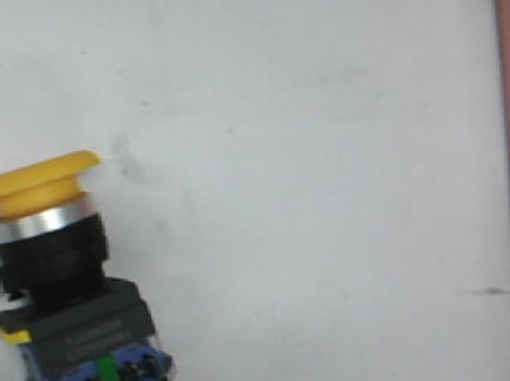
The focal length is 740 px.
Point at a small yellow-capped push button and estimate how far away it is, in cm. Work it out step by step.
Pixel: (24, 191)
Edge pixels: (26, 166), (40, 211)
Apparent size = √((40 - 26)² + (211 - 166)²) = 47 px
Real size ≈ 1.2 cm
Distance from the camera = focal length × real size / apparent size = 740 × 1.2 / 47 = 18.9 cm
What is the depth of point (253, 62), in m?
0.246
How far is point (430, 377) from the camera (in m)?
0.267
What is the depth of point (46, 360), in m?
0.193
